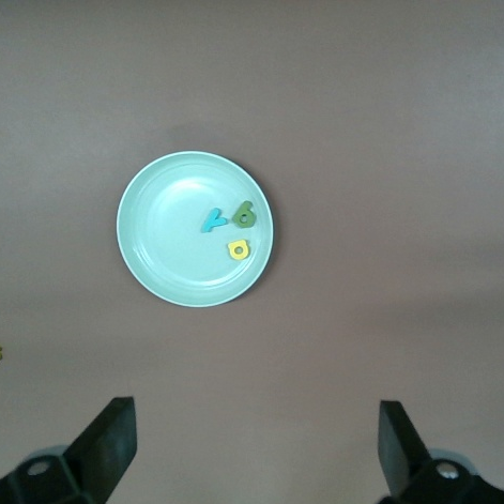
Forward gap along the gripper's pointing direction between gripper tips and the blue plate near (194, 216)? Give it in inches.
Around 15.1 inches
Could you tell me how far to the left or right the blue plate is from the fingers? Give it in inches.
4.2 inches left
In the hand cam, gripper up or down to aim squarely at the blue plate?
Up
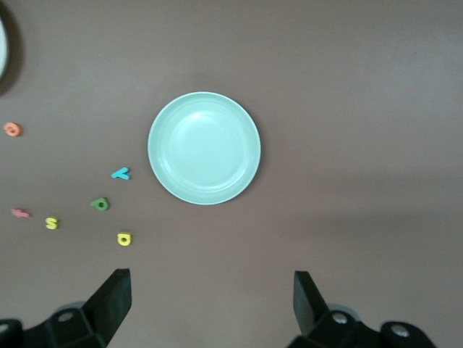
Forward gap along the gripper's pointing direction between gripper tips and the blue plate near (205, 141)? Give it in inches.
Around 13.9 inches
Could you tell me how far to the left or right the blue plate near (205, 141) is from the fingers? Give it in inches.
1.4 inches left
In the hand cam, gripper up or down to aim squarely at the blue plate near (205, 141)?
Up
